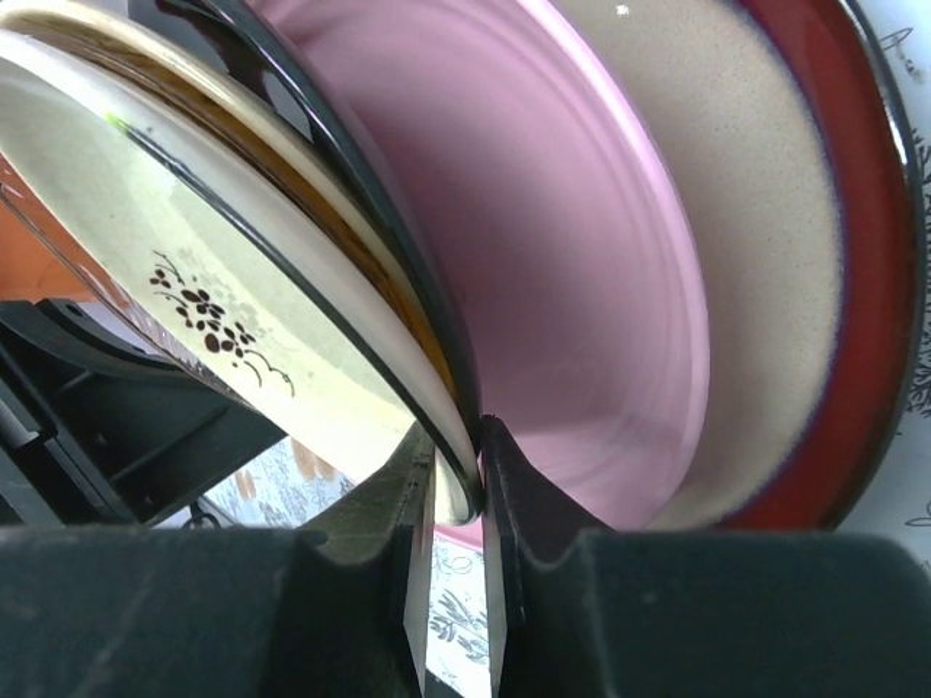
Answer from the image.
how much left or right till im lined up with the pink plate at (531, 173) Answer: 2.0 centimetres right
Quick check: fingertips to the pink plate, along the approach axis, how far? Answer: 6.3 centimetres
